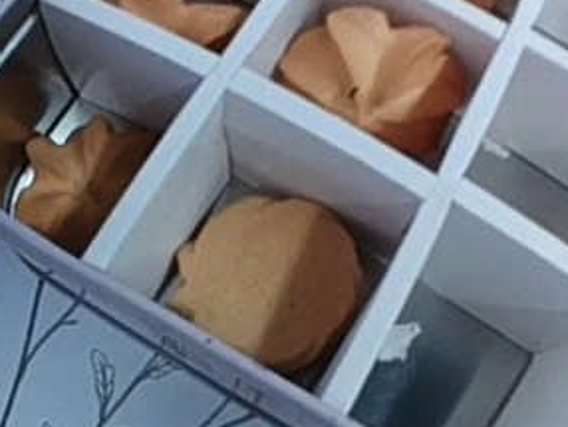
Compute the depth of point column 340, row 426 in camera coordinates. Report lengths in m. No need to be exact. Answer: Point column 340, row 426 appears at a camera distance of 0.10 meters.
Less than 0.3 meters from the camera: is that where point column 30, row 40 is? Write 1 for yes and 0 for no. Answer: 1
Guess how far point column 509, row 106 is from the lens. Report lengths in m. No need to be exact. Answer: In camera coordinates, point column 509, row 106 has a depth of 0.16 meters.
